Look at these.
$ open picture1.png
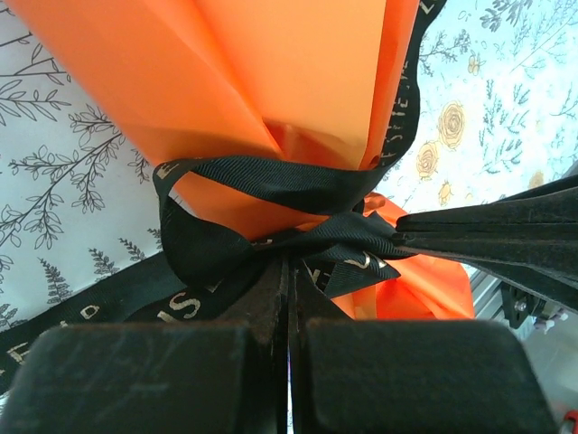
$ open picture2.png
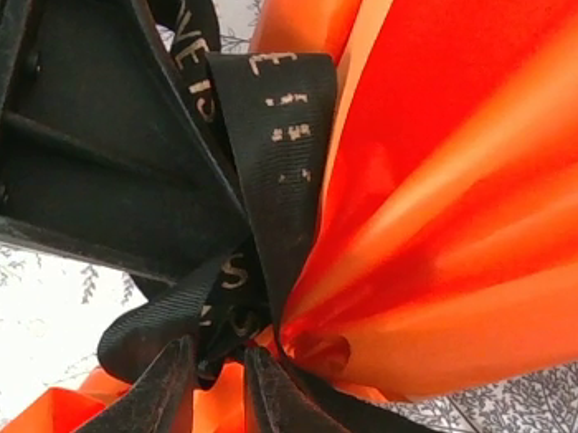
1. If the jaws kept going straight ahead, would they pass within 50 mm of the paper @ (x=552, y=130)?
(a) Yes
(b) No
(b) No
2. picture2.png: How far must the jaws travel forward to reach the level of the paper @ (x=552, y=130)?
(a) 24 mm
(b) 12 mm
(a) 24 mm
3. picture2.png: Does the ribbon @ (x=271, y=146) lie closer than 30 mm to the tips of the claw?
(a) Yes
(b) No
(b) No
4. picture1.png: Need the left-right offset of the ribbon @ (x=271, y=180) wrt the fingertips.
left: 6 mm
